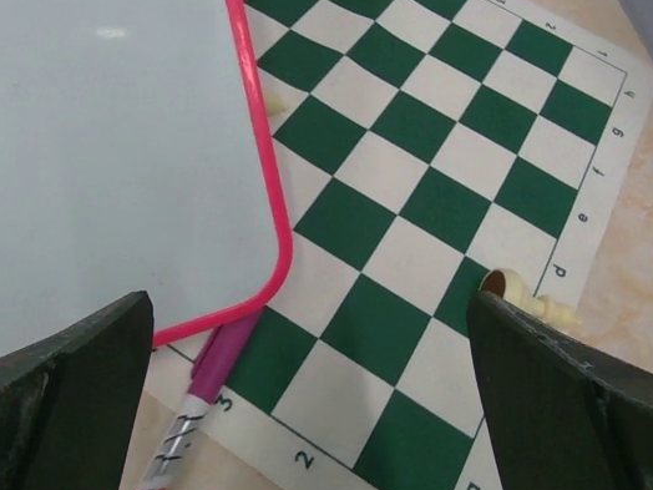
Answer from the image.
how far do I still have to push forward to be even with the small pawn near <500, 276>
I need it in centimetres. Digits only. 5.4
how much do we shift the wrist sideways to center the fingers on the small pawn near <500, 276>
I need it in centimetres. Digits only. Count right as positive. 7.9
